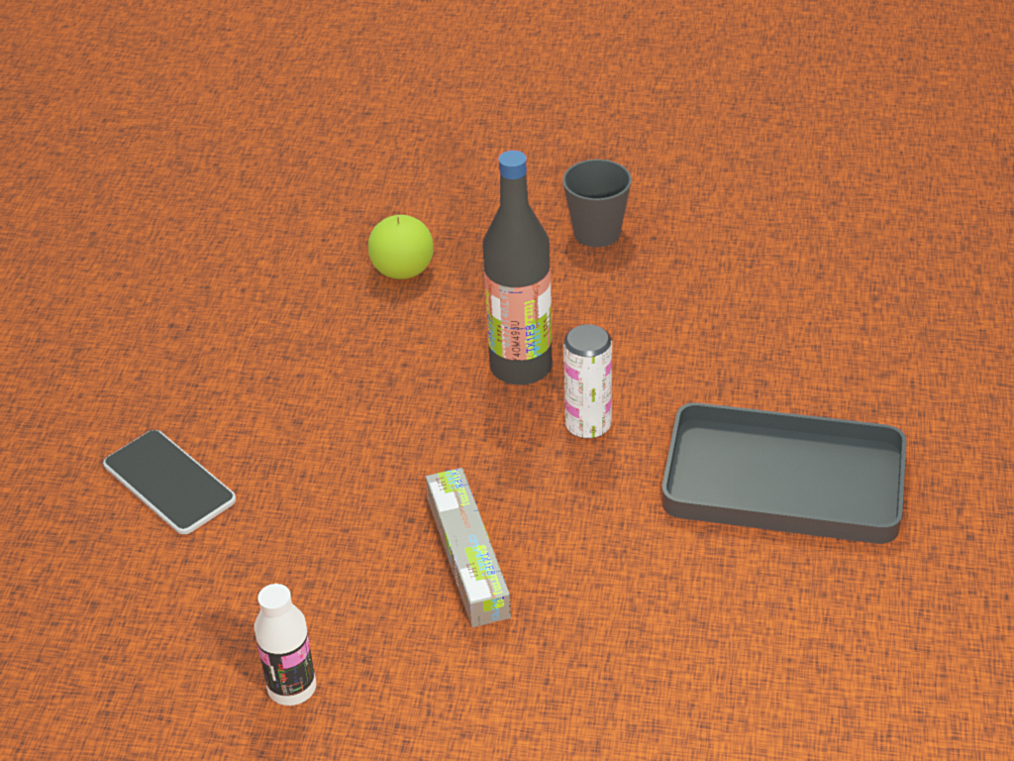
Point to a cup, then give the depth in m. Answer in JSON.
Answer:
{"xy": [597, 200], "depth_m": 2.166}

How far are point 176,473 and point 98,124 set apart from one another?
0.751 metres

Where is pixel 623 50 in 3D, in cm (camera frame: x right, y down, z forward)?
(17.5, -49.6, 258.0)

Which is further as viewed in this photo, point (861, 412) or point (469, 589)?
point (861, 412)

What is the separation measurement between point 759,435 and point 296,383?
553 mm

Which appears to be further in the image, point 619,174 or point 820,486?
point 619,174

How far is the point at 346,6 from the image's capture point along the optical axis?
2.703m

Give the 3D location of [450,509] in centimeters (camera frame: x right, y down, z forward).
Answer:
(-6.1, 13.9, 184.6)

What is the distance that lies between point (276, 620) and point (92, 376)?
578mm

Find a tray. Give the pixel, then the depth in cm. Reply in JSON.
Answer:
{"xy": [785, 473], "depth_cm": 191.8}

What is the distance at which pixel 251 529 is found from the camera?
188.9 centimetres

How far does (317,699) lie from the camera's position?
1.717 m

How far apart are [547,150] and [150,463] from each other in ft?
2.498

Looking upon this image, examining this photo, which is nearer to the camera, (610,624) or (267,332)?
(610,624)

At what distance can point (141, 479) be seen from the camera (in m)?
1.941

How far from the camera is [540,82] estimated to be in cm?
252.3

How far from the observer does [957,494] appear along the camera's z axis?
1889mm

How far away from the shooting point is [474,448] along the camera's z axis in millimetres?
1969

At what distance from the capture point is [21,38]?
2.668m
